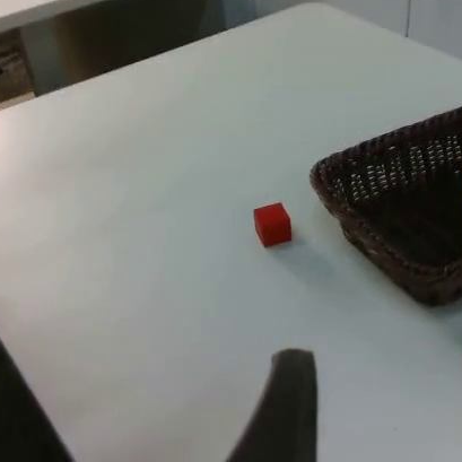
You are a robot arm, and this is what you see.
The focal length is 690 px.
1.4 cm: is the small red block wider than that? (Y/N) Y
How far is the small red block seen at <271, 219> from the basket seen at <394, 188> (centimeters)? 13.7
